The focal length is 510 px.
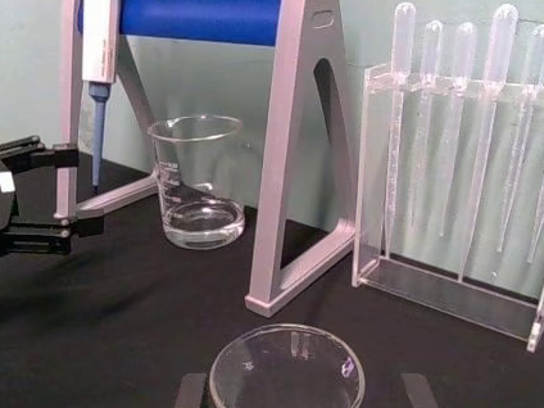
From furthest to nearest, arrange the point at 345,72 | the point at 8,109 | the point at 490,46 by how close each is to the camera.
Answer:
the point at 8,109, the point at 345,72, the point at 490,46

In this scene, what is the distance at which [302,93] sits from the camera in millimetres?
375

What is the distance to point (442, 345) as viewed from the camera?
36.7cm

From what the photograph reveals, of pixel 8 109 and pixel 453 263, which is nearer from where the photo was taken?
pixel 453 263

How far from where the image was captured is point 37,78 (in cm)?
82.0

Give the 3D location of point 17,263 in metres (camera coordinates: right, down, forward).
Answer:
(-0.248, 0.058, 0.492)

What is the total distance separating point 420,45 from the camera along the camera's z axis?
365 millimetres

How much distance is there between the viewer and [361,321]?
15.63 inches

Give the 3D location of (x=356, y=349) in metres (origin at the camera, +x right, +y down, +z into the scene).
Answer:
(0.062, 0.107, 0.366)

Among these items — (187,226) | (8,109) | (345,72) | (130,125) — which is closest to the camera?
(345,72)

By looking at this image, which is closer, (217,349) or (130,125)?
(217,349)

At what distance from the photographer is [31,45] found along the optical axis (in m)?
0.792

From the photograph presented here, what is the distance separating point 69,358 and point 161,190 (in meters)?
0.192

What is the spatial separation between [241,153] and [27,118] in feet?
1.629

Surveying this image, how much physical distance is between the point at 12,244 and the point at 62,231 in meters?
0.034

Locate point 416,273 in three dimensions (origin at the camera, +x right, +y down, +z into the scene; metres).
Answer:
(0.128, 0.062, 0.443)

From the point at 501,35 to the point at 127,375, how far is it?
33.3cm

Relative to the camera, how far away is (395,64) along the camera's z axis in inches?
14.74

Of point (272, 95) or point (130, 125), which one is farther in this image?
point (130, 125)

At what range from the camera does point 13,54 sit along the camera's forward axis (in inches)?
32.87

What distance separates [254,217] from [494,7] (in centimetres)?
32.0

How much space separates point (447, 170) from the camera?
429 millimetres

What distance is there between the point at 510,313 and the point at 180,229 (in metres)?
0.312
